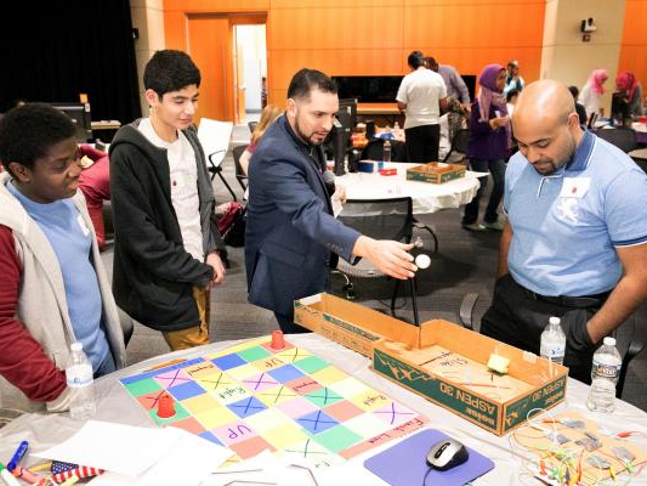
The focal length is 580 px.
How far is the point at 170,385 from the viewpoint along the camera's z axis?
1625 millimetres

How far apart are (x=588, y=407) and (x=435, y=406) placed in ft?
1.34

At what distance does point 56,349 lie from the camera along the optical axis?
5.24 ft

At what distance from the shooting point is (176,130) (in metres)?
2.29

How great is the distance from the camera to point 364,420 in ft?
4.82

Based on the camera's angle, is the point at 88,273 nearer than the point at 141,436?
No

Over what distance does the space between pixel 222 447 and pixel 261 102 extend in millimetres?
14911

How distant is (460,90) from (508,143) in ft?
8.88

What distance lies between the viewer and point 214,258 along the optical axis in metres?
2.43

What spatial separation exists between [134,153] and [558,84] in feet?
4.84

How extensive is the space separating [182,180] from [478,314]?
8.65ft

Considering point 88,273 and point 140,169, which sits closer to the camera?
point 88,273

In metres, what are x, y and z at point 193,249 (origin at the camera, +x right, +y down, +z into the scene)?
(-0.53, 0.03, 2.35)

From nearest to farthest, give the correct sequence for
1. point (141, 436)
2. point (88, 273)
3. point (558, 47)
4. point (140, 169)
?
point (141, 436), point (88, 273), point (140, 169), point (558, 47)

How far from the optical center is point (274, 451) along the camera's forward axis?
4.41 ft

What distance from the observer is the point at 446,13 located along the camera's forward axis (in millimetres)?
10612

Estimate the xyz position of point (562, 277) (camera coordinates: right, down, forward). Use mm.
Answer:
(835, 121, 2046)

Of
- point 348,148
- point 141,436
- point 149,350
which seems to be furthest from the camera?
point 348,148

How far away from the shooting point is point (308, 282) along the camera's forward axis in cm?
225

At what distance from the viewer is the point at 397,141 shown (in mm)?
7310

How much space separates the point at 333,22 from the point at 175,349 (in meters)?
9.61

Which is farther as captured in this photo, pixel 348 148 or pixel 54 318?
pixel 348 148

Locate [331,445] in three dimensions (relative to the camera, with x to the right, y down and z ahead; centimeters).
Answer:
(2, 48, 137)
